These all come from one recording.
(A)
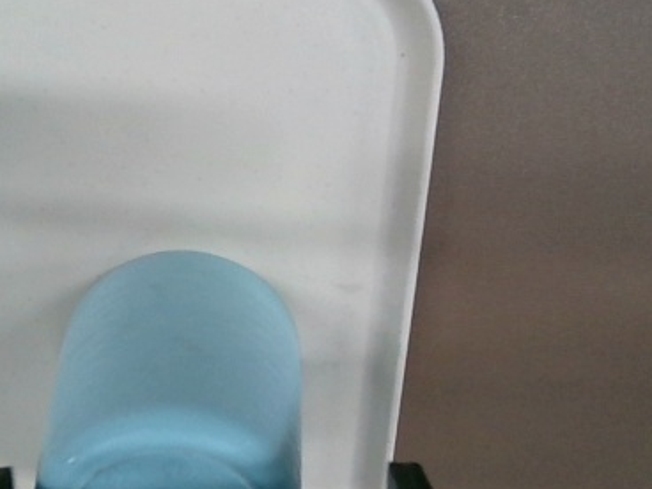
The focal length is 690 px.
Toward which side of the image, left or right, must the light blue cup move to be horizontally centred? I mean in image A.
right
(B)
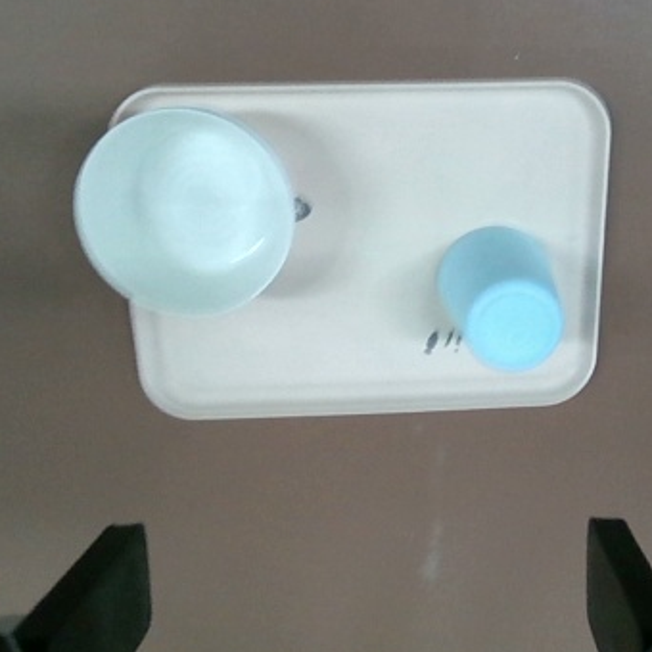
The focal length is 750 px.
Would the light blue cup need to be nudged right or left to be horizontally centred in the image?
left
